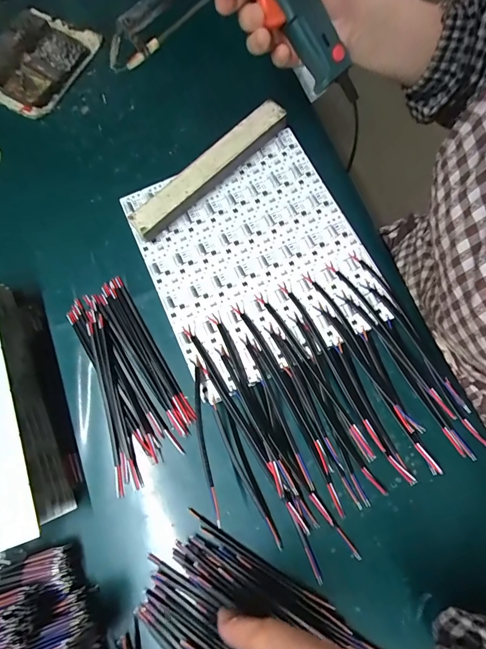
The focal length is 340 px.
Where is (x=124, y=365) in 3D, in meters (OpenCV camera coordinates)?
(-0.122, 0.042, 0.349)

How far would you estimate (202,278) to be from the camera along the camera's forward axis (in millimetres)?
350

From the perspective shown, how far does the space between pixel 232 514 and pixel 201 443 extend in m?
0.081

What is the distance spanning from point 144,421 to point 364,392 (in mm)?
216

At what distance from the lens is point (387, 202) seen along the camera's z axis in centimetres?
72.4

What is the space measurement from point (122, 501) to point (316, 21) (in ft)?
1.510

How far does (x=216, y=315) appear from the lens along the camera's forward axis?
13.21 inches

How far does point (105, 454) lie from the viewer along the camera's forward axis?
1.092 feet

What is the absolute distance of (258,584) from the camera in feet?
0.925

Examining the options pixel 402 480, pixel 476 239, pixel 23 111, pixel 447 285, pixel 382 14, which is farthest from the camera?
pixel 23 111

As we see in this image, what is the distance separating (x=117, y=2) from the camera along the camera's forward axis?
583 mm

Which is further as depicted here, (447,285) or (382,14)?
(382,14)

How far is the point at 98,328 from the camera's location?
0.354 metres

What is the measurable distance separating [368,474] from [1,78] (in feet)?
2.095

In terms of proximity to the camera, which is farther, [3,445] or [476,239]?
[3,445]

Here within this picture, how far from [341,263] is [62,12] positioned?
0.605m

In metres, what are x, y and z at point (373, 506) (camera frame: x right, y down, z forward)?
(0.117, 0.163, 0.303)

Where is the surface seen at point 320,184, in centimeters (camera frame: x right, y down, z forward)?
(8.1, -14.6, 37.0)

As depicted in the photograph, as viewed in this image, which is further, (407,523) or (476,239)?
(407,523)

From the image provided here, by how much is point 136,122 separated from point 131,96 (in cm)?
3.2

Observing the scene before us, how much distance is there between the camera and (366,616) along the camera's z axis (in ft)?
0.900

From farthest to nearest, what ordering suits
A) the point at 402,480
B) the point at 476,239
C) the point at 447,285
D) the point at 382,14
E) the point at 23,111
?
1. the point at 23,111
2. the point at 382,14
3. the point at 402,480
4. the point at 447,285
5. the point at 476,239

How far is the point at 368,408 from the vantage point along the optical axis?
1.080 feet
